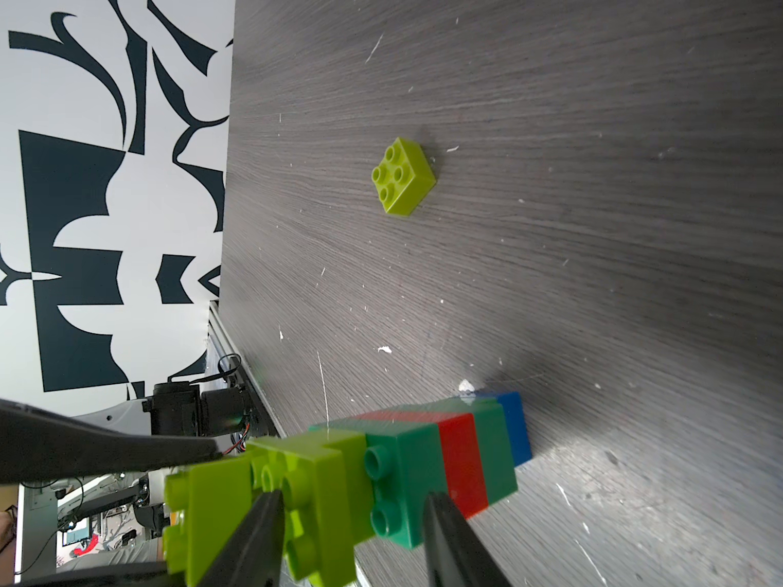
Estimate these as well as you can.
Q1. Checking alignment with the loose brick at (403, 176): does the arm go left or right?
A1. right

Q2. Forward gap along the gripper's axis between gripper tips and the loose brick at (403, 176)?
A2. 16.3 centimetres

